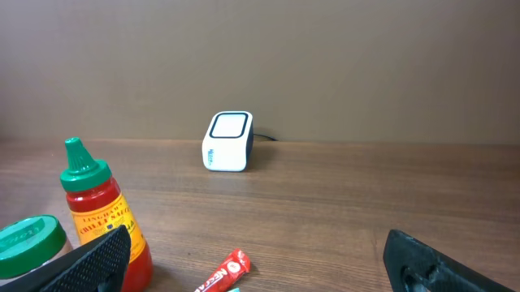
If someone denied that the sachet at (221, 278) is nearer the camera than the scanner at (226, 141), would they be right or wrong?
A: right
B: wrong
B
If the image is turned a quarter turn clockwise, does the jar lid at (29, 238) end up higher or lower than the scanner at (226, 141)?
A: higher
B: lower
A
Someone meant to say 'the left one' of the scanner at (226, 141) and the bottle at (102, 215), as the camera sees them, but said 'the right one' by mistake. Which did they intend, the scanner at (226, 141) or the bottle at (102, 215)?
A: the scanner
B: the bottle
B
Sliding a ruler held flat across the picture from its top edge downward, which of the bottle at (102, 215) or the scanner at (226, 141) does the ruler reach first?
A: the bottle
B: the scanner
B
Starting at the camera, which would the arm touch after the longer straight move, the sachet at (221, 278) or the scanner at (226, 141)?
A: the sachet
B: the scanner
B
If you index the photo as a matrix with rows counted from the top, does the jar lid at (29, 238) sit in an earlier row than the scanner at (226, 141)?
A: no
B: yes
A
